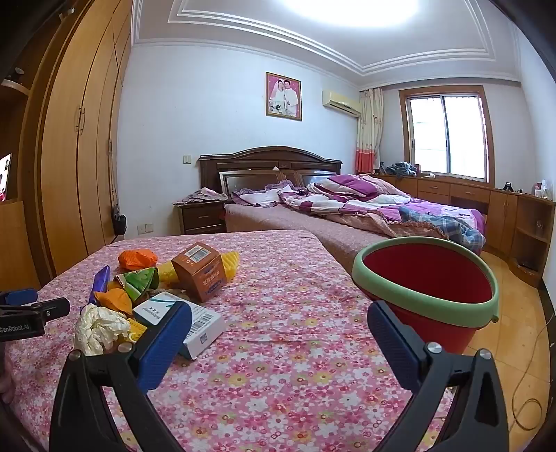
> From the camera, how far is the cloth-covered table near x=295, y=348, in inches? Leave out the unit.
6.4
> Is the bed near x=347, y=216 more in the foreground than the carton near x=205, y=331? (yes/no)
No
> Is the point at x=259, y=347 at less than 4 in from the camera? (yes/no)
No
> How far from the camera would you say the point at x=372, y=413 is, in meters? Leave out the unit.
0.092
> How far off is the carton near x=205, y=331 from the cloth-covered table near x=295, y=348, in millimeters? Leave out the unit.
76
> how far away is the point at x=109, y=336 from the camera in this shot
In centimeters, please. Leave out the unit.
12.5
